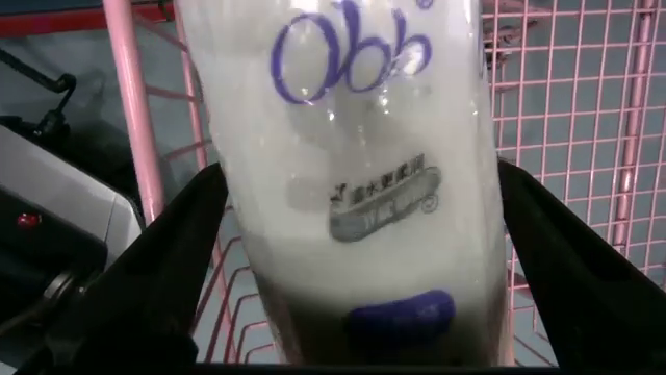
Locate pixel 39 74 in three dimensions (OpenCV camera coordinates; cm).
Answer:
(-61.2, -23.9, 71.3)

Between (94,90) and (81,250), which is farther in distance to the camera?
(94,90)

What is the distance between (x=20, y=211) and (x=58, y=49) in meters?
0.405

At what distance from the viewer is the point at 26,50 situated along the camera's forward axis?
77.1 cm

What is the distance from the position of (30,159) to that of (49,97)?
0.278 metres

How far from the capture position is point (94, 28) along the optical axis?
71.5 centimetres

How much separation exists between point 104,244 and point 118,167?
0.948 ft

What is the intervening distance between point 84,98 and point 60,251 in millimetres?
384

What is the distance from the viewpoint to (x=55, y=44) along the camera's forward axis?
2.531 feet

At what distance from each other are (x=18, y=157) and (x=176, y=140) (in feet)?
1.010

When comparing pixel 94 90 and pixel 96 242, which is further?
pixel 94 90

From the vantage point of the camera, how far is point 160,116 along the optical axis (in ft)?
2.697

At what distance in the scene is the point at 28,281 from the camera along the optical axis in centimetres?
66.2

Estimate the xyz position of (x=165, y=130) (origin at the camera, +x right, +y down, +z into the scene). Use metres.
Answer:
(-0.404, -0.140, 0.834)

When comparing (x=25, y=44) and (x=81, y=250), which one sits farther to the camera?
(x=25, y=44)

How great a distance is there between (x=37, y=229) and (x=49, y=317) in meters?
0.191

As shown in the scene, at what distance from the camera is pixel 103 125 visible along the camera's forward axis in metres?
0.827

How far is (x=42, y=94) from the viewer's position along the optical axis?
0.774m

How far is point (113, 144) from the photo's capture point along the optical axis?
2.762ft

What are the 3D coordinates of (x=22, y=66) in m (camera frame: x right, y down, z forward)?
(-0.639, -0.253, 0.705)

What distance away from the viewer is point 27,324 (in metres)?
0.724
